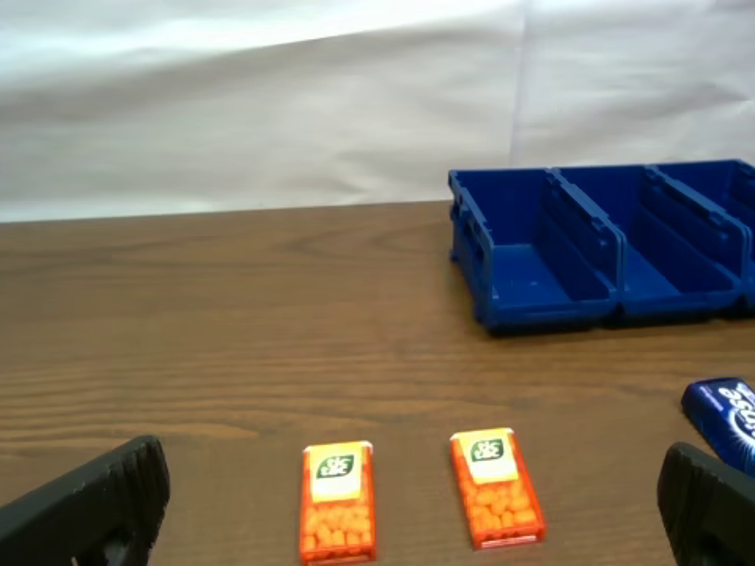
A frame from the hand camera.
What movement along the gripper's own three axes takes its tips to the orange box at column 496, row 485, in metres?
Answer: right 0.041 m, down 0.142 m, forward 0.126 m
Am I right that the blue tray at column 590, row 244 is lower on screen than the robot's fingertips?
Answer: no
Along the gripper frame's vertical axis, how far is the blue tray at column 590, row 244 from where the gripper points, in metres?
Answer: down 0.077 m
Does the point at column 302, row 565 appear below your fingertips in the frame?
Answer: yes
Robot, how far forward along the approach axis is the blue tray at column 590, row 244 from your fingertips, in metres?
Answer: around 0.311 m
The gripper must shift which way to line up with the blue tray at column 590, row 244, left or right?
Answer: right
